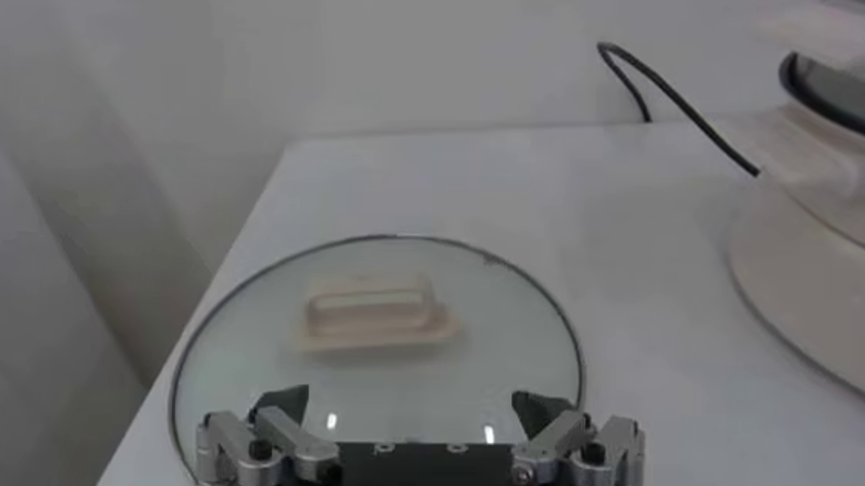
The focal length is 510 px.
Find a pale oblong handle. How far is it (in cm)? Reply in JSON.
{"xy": [367, 316], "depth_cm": 32.7}
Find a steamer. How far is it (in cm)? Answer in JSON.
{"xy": [810, 252], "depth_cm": 30.3}
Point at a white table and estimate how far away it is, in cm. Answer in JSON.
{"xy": [629, 266], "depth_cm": 41.5}
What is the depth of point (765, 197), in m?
0.35
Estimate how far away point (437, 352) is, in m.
0.35
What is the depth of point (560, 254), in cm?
43.5
